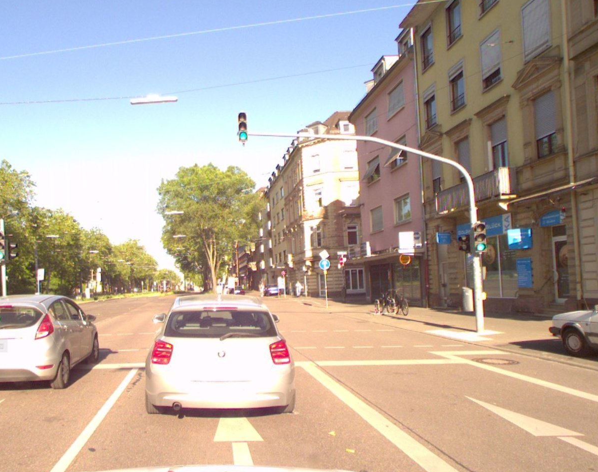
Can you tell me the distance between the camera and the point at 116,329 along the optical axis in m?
16.2

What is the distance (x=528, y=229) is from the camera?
60.8 feet

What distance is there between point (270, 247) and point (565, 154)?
5914cm

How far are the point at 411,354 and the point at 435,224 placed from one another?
15.1 meters

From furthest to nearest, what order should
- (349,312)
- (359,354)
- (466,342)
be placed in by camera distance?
(349,312) > (466,342) > (359,354)

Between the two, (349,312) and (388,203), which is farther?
(388,203)

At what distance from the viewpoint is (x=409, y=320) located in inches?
759

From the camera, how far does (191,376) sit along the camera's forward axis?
4.83 metres

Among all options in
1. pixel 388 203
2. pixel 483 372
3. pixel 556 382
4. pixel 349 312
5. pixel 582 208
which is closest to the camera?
pixel 556 382

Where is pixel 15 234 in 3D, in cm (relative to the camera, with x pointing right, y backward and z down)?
(-3531, -5498, -39)

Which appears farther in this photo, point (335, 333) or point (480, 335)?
point (335, 333)

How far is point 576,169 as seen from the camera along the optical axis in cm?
1683

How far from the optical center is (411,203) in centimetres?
2771

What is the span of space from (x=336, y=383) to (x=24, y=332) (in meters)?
4.68

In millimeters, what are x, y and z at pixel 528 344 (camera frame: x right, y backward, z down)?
(5050, -12249, 2504)

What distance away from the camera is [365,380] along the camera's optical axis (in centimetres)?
780

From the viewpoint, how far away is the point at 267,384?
500 centimetres

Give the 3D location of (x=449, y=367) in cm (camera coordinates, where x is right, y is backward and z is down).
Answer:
(255, -919, 234)

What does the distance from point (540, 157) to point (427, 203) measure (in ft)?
25.1

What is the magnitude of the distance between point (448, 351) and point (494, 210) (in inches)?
429

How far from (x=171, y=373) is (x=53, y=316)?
3719 millimetres

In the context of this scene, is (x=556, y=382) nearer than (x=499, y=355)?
Yes

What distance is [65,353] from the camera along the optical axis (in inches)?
270
